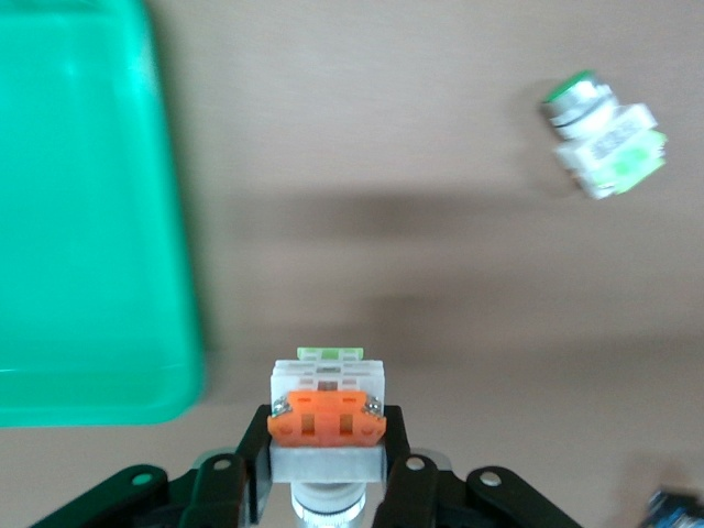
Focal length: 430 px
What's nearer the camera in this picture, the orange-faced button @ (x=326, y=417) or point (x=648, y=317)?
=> the orange-faced button @ (x=326, y=417)
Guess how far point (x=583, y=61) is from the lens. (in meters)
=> 0.227 meters
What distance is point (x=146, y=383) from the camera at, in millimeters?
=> 278 millimeters
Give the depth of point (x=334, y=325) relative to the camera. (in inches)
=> 10.8 inches
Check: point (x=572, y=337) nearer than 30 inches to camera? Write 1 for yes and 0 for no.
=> 1
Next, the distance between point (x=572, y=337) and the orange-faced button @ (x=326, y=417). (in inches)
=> 8.1 inches
